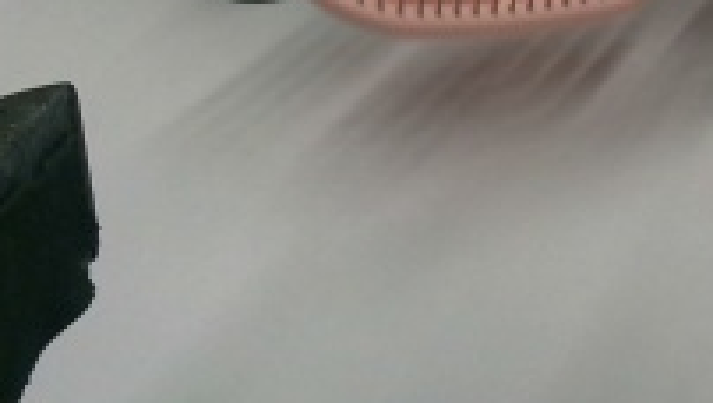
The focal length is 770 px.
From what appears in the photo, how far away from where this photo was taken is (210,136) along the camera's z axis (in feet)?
0.794

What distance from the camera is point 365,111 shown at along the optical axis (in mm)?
239

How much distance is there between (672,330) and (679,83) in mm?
90

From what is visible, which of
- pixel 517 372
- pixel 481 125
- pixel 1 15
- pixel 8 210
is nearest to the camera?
pixel 8 210

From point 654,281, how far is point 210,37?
0.183m

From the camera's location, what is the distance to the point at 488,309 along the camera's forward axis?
178mm

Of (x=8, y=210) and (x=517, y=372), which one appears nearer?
(x=8, y=210)

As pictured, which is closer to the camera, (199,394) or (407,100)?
(199,394)

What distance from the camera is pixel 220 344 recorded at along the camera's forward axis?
0.601 ft

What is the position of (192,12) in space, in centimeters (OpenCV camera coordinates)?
(-6.5, -7.5, 30.2)

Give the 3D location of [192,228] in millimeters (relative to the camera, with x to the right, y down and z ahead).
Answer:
(-45, 7, 214)

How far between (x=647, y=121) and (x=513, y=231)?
0.057 metres

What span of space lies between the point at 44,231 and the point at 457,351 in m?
0.108

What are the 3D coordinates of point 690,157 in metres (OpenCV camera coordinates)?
(0.089, -0.012, 0.202)

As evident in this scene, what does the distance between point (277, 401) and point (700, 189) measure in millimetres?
117

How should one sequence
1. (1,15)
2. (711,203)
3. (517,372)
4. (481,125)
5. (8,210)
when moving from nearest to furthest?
1. (8,210)
2. (517,372)
3. (711,203)
4. (481,125)
5. (1,15)

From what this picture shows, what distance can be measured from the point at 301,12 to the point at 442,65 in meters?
0.068

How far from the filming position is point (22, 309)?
0.081m

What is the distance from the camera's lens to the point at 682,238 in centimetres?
18.3

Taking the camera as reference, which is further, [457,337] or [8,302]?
[457,337]

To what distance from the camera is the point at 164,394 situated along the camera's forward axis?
17.6cm

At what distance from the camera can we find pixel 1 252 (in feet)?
0.253

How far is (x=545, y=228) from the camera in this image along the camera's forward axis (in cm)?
19.3
